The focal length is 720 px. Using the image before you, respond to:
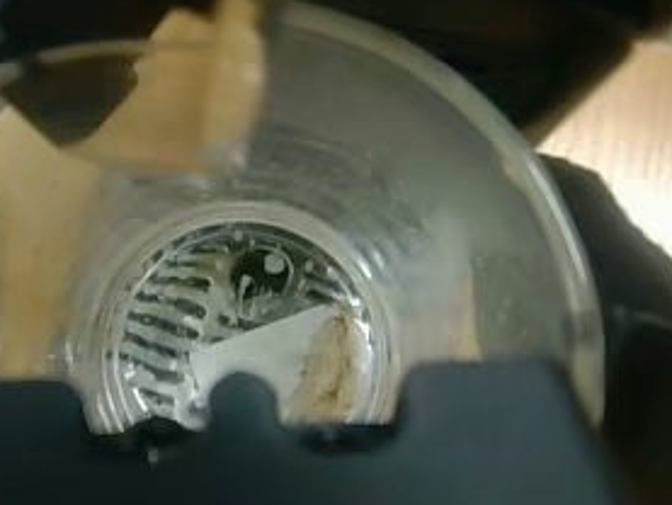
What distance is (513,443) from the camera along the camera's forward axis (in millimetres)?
54

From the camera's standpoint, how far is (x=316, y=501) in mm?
49

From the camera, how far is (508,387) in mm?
58

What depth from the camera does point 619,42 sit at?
0.273 feet

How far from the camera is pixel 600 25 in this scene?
79 mm

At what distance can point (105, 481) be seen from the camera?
0.161 feet
